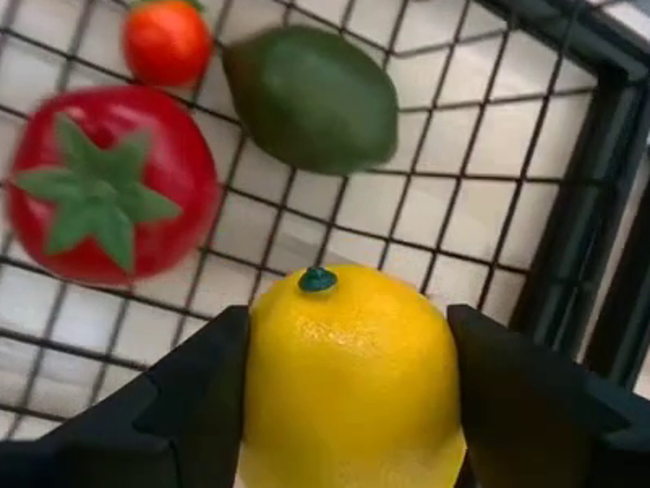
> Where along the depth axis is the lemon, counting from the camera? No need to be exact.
9 cm
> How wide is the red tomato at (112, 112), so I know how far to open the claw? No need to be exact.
6 cm
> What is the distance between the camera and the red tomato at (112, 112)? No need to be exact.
16 cm
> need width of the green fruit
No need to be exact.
6 cm
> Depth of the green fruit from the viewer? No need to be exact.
19 cm
